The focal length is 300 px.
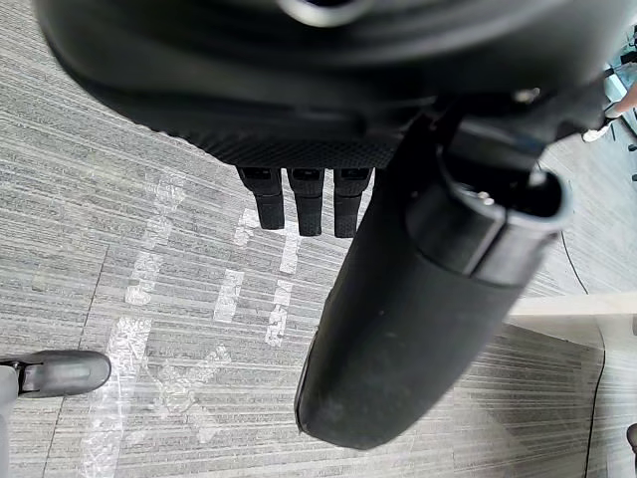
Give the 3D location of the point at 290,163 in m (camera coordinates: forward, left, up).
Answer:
(0.081, 0.011, 0.024)

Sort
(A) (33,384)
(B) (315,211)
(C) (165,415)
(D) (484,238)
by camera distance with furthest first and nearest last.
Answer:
(C) (165,415), (A) (33,384), (B) (315,211), (D) (484,238)

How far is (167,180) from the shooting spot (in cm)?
56.5

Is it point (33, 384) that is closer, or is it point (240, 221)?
point (33, 384)

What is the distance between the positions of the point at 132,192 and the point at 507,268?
2.060 ft

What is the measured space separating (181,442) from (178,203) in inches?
17.46

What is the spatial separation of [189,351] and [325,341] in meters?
0.599

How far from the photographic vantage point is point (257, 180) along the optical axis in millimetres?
124

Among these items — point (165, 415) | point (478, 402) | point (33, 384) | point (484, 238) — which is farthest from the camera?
point (478, 402)

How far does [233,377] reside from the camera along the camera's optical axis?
0.610 meters

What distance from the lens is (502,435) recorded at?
103.6 centimetres

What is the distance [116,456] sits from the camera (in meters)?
0.498

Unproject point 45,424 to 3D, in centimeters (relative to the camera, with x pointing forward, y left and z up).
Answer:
(45.5, 44.8, -26.8)

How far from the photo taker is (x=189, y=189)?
583mm

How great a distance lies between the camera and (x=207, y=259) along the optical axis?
60.1cm

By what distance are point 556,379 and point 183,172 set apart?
1.597 meters

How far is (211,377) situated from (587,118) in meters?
0.665

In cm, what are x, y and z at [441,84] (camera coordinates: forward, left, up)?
(4.4, -1.6, 2.5)

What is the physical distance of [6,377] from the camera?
1.311 ft

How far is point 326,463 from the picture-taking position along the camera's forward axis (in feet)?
2.256

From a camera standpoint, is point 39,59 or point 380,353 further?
point 39,59

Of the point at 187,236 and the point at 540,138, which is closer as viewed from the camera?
the point at 540,138

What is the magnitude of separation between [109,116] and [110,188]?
13.3cm
